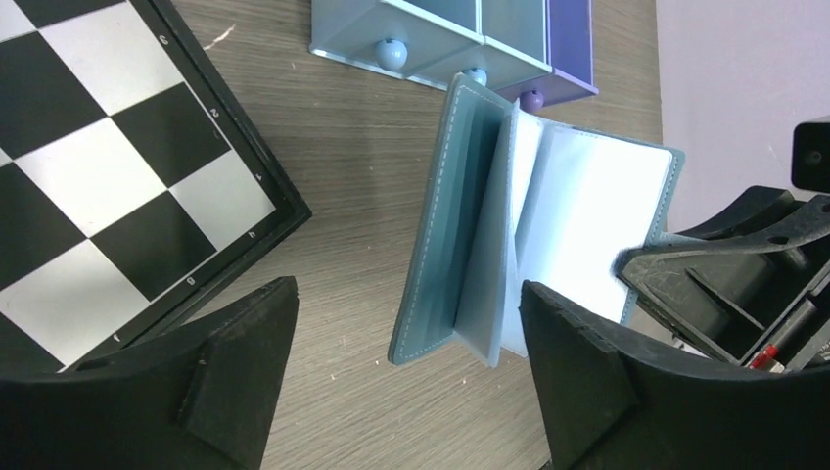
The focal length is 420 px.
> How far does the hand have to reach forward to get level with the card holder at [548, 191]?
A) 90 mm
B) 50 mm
B)
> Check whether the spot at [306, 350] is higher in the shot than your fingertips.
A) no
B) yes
A)
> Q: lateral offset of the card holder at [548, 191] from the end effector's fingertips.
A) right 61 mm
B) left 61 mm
A)
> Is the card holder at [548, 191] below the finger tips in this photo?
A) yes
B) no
B)
